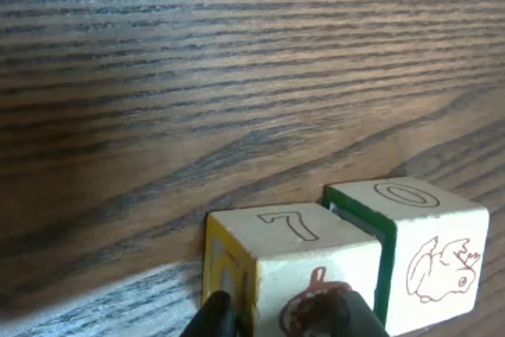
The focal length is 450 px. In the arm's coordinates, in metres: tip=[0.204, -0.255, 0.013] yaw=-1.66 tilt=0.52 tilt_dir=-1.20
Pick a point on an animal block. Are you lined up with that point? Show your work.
Animal block: at (287, 254)
Spot straight below the gripper: (273, 315)
Gap right in the image ≈ 0.002 m
Gap up in the image ≈ 0.015 m
Image right, in the arm's axes = (cos(yaw), sin(yaw)) = (cos(-1.66), sin(-1.66)) = (-0.089, -0.996)
Image up, in the arm's axes = (-sin(yaw), cos(yaw)) = (0.996, -0.089)
Move = gap right × image right + gap up × image up = 0.002 × (-0.089, -0.996) + 0.015 × (0.996, -0.089) = (0.015, -0.003) m
New position = tip + move = (0.204, -0.255) + (0.015, -0.003) = (0.219, -0.258) m
Length of the move = √(0.015² + (-0.003)²) = 0.015 m
Lined up (within 0.02 m)? 0.015 < 0.02, so yes
